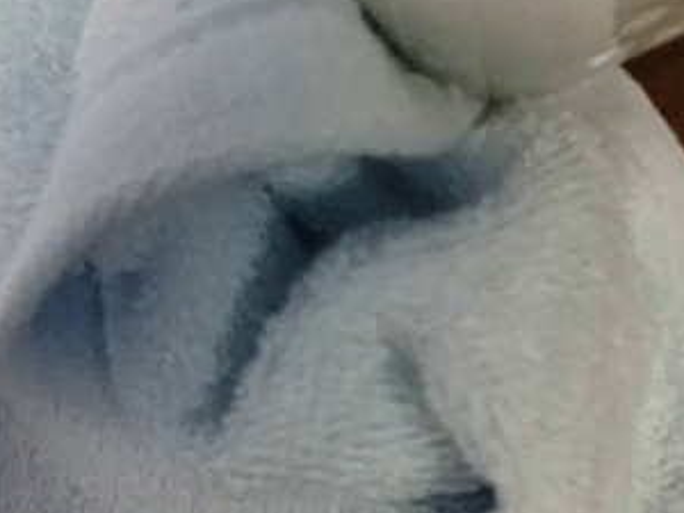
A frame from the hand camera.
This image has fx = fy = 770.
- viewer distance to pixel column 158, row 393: 9.6 centimeters
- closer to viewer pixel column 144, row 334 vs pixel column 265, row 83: pixel column 265, row 83
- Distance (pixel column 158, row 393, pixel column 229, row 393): 1.0 centimeters
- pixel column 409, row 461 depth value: 8.7 centimeters
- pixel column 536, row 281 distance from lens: 8.7 centimeters
